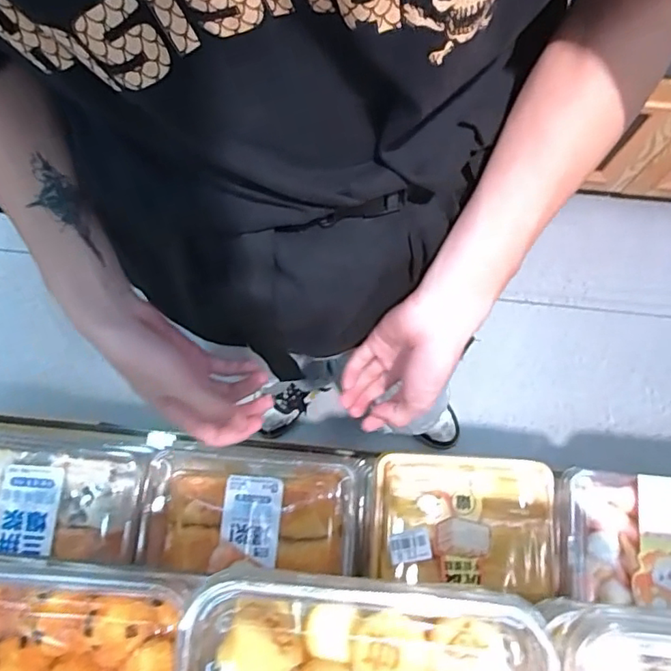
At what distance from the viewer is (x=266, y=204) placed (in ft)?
1.083

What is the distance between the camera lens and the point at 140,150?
0.311 meters

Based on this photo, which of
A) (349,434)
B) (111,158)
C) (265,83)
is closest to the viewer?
(265,83)

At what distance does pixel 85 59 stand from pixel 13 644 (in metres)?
0.297

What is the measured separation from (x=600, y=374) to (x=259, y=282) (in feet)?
3.606

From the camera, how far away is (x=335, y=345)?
0.453 metres

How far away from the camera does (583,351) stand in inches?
49.72

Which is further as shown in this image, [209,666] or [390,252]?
[390,252]

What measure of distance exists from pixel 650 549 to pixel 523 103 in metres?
0.431

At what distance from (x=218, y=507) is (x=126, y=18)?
436mm

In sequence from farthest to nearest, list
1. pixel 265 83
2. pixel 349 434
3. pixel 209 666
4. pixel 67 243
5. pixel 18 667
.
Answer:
pixel 349 434 > pixel 67 243 > pixel 18 667 > pixel 265 83 > pixel 209 666

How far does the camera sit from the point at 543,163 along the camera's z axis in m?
0.327

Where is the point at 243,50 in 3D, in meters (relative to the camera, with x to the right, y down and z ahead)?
(-0.041, -0.127, 0.247)

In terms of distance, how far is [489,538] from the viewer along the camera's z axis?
1.740 feet

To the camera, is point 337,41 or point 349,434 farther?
point 349,434

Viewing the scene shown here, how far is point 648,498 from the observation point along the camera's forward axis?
526 mm

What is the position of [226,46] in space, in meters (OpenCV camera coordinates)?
(-0.048, -0.127, 0.244)

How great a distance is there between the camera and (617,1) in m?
0.289

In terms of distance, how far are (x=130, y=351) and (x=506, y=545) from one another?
1.302 ft

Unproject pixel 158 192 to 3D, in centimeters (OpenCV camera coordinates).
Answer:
(-10.8, -8.7, 33.6)

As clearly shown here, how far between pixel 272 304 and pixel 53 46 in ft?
0.642

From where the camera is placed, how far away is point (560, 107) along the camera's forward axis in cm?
31.5

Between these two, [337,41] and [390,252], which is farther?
[390,252]
